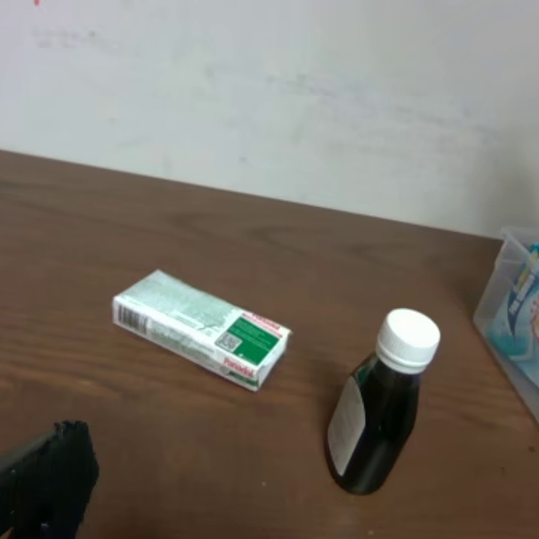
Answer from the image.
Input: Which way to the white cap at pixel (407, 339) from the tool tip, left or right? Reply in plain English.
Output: Right.
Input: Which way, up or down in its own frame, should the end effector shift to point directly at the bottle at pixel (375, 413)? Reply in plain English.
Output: For pointing at the bottle at pixel (375, 413), the required vertical shift in gripper coordinates is down.
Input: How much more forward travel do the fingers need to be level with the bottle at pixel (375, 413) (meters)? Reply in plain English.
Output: 0.130 metres along the approach axis.
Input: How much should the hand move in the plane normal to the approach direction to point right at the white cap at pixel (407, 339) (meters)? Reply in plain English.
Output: Move the gripper 0.048 metres to the right and 0.066 metres down.
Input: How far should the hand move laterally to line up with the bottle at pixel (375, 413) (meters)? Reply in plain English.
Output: Estimate: 0.034 metres to the right.
